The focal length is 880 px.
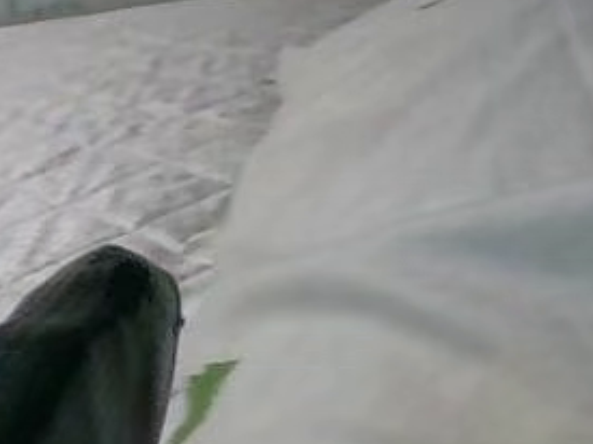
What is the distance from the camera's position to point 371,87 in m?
0.379

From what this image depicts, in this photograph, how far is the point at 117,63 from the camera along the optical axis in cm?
114.9

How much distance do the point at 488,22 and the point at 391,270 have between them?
17.1cm

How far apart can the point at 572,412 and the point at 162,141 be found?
26.61 inches

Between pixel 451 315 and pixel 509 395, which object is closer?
pixel 509 395

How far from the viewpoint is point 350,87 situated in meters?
0.400

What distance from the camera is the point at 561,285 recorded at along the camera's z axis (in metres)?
0.212

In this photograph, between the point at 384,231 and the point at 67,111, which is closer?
the point at 384,231

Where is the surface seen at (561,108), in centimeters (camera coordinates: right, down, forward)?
(8.7, -3.7, 27.9)

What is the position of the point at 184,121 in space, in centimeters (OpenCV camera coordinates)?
(-10.7, -9.7, 87.9)

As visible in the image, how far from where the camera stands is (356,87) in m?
0.393

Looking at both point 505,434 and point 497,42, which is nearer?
point 505,434

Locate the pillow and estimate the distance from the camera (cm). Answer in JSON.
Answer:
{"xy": [563, 395], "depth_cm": 19.6}

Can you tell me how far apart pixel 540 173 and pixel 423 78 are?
11.7 centimetres

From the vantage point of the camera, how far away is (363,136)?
1.125 feet

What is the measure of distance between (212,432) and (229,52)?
87.4 cm

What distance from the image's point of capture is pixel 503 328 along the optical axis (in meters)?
0.214

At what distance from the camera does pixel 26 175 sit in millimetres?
820
